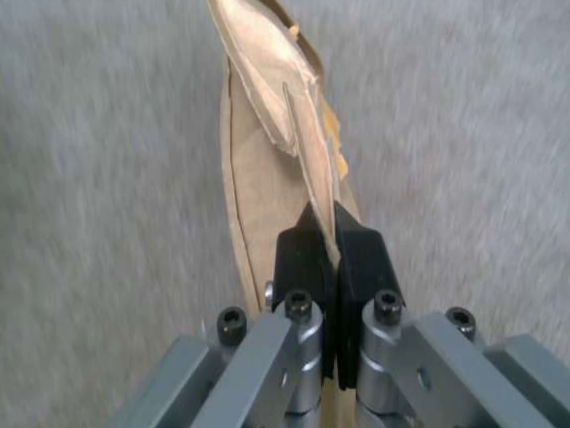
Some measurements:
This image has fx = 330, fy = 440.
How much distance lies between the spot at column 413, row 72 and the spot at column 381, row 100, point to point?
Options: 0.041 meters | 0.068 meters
0.041 meters

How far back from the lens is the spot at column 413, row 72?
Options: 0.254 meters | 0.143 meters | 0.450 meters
0.254 meters

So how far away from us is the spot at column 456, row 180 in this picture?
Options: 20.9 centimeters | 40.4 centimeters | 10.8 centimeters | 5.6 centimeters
20.9 centimeters

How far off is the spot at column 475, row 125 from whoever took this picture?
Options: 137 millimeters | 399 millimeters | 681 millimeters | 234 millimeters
234 millimeters

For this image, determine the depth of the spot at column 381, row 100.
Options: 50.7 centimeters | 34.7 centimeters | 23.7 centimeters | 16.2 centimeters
23.7 centimeters

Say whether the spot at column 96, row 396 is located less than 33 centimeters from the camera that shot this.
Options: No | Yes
Yes

